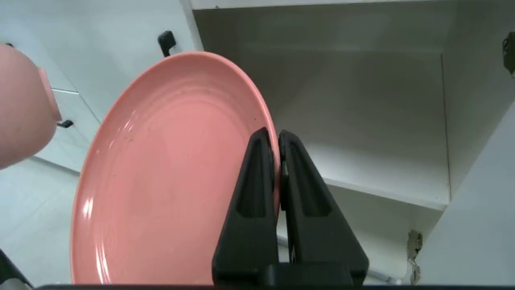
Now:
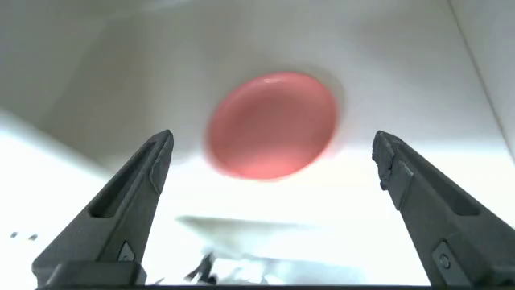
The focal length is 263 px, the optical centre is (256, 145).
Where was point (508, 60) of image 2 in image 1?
[452, 119]
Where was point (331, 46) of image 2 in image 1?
[363, 93]
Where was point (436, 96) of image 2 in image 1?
[414, 131]
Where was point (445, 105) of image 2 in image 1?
[418, 137]
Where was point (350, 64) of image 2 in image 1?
[372, 105]
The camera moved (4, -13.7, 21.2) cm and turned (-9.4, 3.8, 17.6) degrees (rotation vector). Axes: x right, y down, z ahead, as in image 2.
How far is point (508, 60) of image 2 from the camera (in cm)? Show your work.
Match in image 1: (452, 119)
Lens distortion: small
Without the rotation = (452, 119) rotated by (9.4, -3.8, -17.6) degrees = (412, 21)
Disparity in x = 412 − 508 = -96 px
Pixels from centre = 412 − 256 = 156 px
Depth = (focal length × move right − pixels from centre × move ahead) / disparity = (263 × 4 − 156 × 21.2) / (-96) = (1052 − 3307.2) / (-96) = -2255.2 / (-96) = 23.5 cm
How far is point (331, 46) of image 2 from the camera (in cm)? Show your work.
Match in image 1: (363, 93)
Lens distortion: small
Without the rotation = (363, 93) rotated by (9.4, -3.8, -17.6) degrees = (321, 20)
Disparity in y = 20 − 46 = -26 px
Pixels from centre = 20 − 145 = -125 px
Depth = (focal length × move down − pixels from centre × move ahead) / disparity = (263 × (-13.7) − (-125) × 21.2) / (-26) = (-3603.1 − (-2650)) / (-26) = -953.1 / (-26) = 36.7 cm
